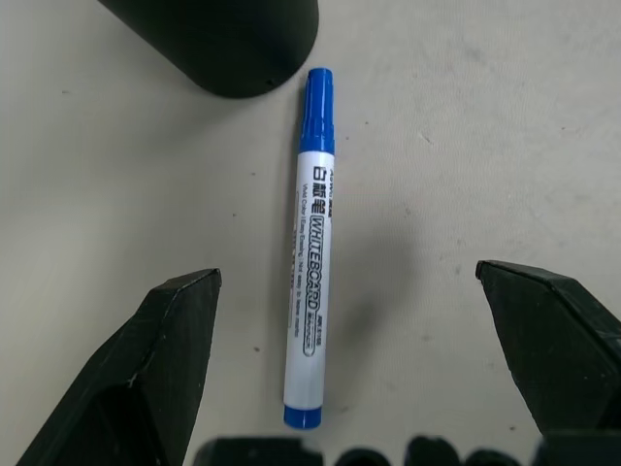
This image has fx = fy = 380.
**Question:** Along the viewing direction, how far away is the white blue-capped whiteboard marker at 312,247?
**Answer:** 13.1 centimeters.

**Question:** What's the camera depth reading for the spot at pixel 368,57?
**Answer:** 14.0 centimeters.

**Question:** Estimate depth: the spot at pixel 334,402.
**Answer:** 13.2 centimeters.

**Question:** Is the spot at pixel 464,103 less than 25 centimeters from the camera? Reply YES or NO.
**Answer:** YES.

